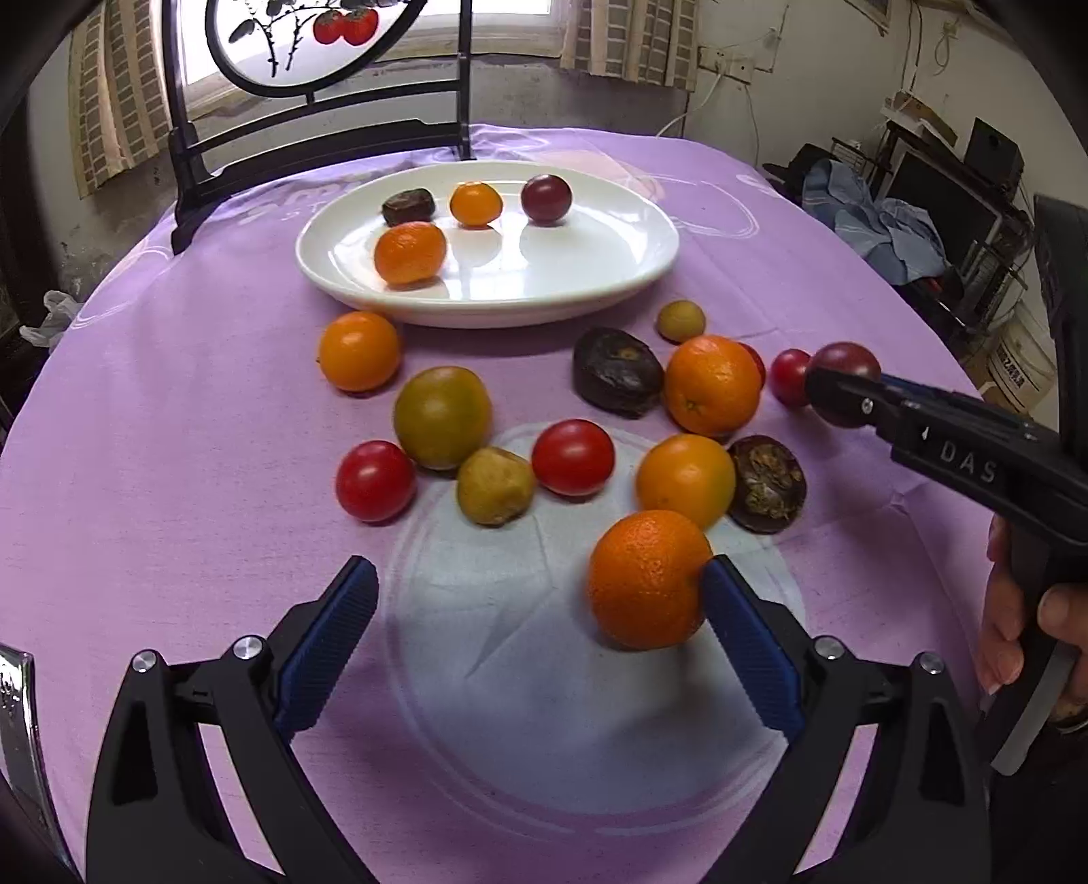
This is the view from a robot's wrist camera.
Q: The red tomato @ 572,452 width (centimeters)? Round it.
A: 3 cm
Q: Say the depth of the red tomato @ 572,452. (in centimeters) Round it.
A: 15 cm.
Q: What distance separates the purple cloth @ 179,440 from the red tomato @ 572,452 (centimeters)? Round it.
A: I get 20 cm.
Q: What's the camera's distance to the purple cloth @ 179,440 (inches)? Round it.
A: It's roughly 6 in from the lens.
